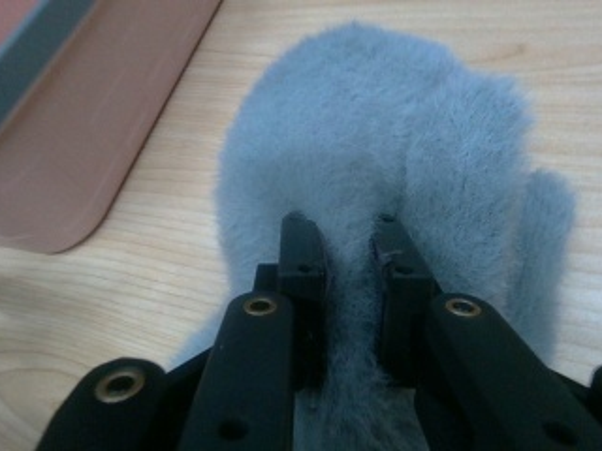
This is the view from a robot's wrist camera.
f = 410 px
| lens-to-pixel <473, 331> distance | 6.5 cm |
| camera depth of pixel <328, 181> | 11.3 cm |
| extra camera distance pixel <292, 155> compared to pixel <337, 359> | 3.3 cm |
